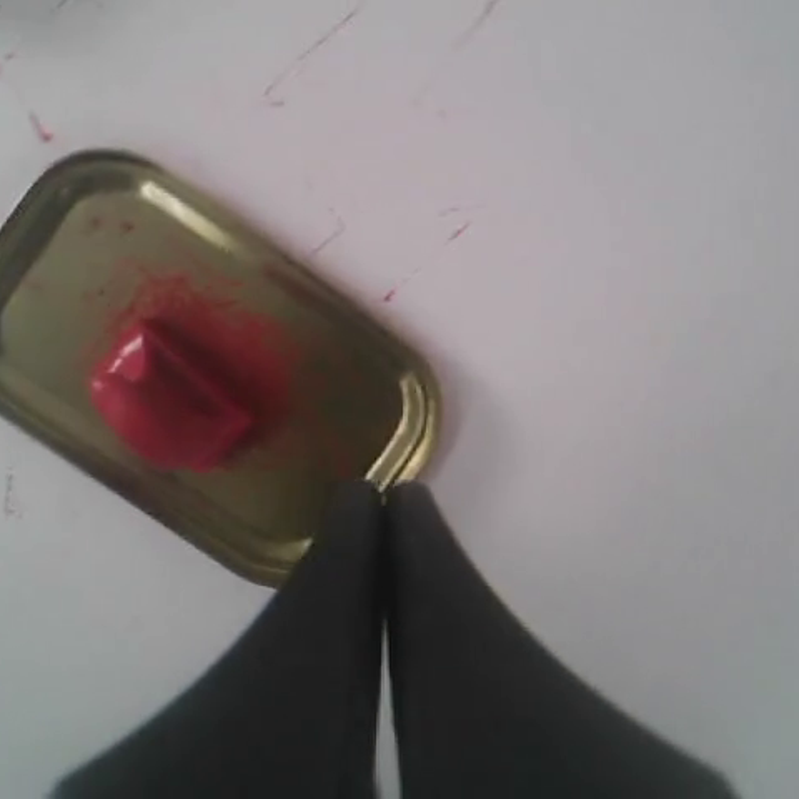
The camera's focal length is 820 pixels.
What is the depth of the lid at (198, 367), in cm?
24.5
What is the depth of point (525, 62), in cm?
24.3
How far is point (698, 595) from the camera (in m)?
0.254
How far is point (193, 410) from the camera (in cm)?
23.2
